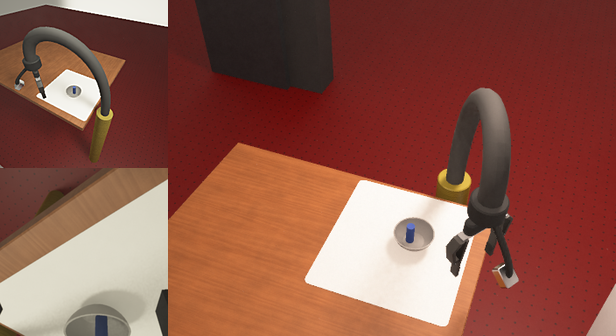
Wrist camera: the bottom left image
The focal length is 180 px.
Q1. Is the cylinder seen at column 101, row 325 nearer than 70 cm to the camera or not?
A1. yes

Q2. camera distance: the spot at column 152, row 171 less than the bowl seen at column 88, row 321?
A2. yes

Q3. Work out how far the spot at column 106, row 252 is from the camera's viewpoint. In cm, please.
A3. I'd estimate 21.6 cm.

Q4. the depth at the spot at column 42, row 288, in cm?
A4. 26.5 cm from the camera.

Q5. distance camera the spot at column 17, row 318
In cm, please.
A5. Its depth is about 31.8 cm.

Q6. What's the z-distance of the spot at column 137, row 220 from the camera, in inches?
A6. Roughly 7.4 in from the viewpoint.

